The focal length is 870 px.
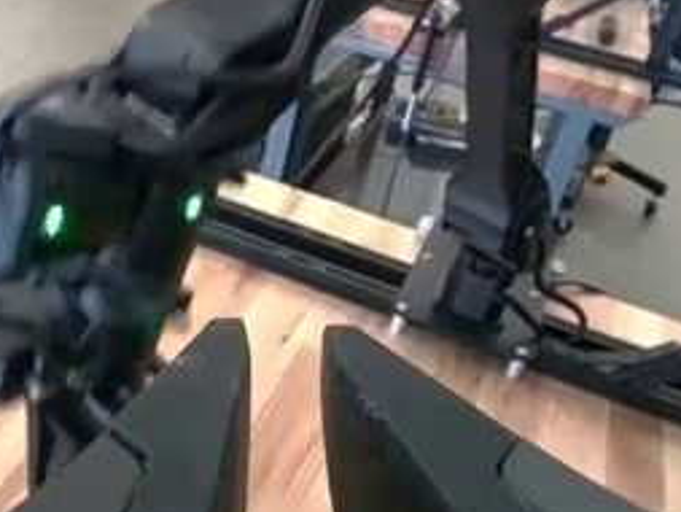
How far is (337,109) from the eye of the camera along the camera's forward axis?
8.120 feet

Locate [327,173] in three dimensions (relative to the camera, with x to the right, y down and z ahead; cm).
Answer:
(-4.8, -23.8, 253.8)

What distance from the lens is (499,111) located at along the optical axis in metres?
0.656

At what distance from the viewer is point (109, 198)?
0.367m

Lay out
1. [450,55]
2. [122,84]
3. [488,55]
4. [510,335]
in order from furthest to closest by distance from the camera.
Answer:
[450,55]
[510,335]
[488,55]
[122,84]

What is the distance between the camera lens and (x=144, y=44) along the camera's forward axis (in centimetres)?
39.1

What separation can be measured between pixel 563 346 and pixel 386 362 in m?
0.739

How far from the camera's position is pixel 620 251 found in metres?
2.946

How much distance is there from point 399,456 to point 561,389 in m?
0.736

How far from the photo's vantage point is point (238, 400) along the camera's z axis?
0.084 metres

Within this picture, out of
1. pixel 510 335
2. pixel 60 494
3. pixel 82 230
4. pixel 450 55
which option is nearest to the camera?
pixel 60 494

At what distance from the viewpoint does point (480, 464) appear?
73 millimetres

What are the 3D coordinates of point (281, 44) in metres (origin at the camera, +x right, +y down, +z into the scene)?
(-0.028, -0.097, 0.398)

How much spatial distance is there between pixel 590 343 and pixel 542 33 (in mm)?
1101

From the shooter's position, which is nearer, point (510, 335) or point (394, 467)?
point (394, 467)

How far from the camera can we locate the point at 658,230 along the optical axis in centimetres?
315.8

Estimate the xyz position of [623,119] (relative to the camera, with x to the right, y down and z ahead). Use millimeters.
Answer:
(504, -250, 1676)

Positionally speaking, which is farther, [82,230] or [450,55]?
[450,55]

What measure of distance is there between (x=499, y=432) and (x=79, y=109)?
314 millimetres

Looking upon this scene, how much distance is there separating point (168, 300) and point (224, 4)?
144 mm

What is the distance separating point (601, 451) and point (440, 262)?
22.4cm

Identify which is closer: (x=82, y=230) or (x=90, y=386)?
(x=82, y=230)

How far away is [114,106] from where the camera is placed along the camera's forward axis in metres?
0.375
